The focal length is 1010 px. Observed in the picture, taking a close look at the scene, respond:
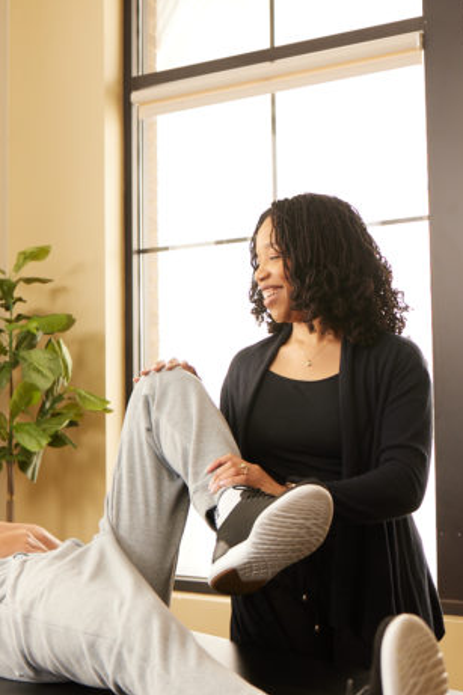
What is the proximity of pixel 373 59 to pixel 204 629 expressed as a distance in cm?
178

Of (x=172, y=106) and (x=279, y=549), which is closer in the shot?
(x=279, y=549)

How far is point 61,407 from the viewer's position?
3200 mm

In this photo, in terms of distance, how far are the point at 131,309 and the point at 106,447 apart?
1.58 ft

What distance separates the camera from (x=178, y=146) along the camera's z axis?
3.44 meters

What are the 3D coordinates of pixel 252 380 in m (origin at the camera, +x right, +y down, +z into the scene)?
(0.04, 0.06, 1.90)

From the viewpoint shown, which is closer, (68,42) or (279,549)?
(279,549)

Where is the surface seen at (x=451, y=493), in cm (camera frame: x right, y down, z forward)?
(61, 41, 283)

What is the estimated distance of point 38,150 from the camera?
11.5 feet

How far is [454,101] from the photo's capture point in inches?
114

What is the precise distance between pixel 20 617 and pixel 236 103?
2169 mm

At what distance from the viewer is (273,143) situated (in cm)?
324

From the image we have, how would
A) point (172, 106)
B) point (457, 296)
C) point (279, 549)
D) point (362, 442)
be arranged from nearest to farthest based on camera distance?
point (279, 549)
point (362, 442)
point (457, 296)
point (172, 106)

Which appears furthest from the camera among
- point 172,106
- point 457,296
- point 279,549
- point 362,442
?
point 172,106

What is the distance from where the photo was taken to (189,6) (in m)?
3.45

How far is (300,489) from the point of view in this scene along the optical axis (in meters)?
1.44

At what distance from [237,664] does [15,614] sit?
0.36 metres

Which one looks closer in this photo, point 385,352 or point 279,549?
point 279,549

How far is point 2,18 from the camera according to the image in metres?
3.61

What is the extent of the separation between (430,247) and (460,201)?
0.15 m

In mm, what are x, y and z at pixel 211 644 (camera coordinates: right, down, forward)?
(-36, 534, 1801)

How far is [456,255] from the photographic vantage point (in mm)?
2854

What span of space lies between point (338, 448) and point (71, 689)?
623 mm
